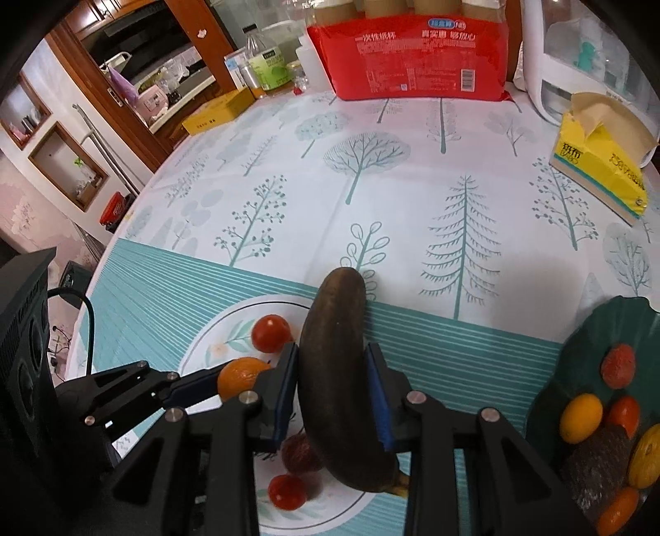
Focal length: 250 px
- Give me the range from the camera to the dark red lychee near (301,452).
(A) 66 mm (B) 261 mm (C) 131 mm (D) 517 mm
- (C)
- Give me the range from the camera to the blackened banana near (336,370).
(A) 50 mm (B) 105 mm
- (B)
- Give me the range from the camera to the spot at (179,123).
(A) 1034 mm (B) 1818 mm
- (A)
